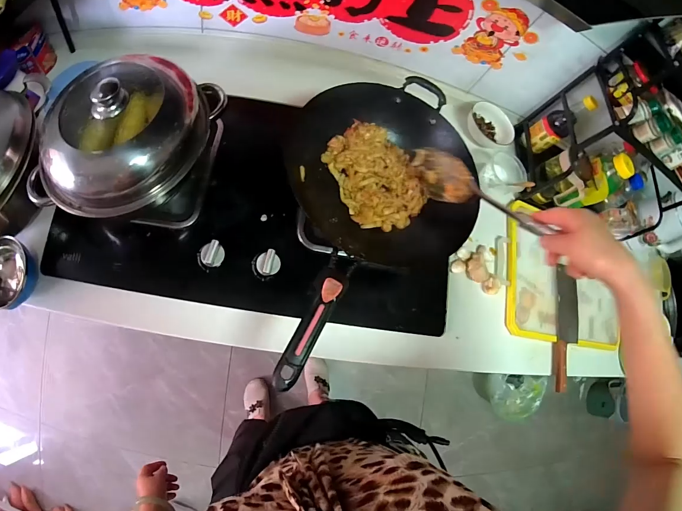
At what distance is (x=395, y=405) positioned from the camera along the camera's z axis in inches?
56.88

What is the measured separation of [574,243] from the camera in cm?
33.8

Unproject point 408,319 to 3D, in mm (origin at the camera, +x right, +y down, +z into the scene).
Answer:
(118, 111, 624)

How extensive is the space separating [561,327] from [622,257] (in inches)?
19.73

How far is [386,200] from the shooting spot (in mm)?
591

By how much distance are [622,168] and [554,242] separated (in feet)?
1.505

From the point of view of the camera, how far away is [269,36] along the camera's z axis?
65.7 cm

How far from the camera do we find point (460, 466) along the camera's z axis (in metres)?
1.501

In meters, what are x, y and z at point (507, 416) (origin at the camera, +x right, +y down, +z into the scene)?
(0.395, 0.368, 0.728)

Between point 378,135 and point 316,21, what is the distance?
0.279 m

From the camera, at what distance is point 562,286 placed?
2.298 ft

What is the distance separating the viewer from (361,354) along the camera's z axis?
0.605 metres

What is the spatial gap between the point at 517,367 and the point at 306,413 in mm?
459

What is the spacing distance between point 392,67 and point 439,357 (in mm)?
607

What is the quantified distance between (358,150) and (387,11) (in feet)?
0.960

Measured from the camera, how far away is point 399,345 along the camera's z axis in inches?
24.03

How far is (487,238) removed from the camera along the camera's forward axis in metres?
0.720

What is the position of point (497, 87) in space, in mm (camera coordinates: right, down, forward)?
(356, -392, 717)
